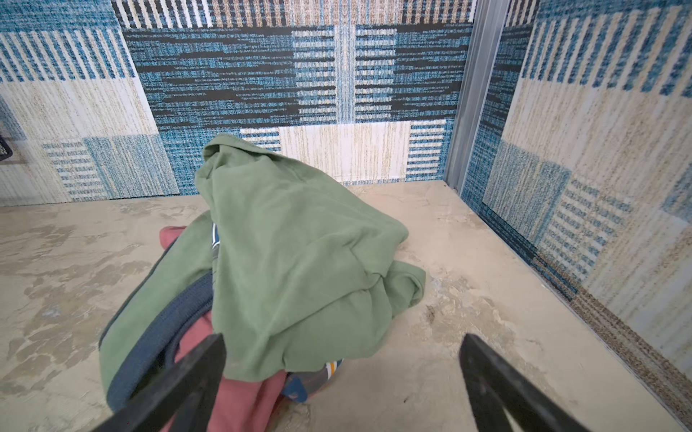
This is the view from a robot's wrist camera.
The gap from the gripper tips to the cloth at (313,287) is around 6.5 centimeters.
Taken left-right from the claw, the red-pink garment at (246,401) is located 5.6 centimeters left.
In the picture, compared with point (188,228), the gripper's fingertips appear lower.
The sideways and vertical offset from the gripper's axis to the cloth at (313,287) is 1.7 centimeters left and 2.3 centimeters down.
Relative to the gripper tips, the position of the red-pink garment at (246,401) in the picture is lower.
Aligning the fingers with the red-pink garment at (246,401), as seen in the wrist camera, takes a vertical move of 7.2 centimeters down.
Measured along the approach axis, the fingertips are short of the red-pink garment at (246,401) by 2.1 centimeters.
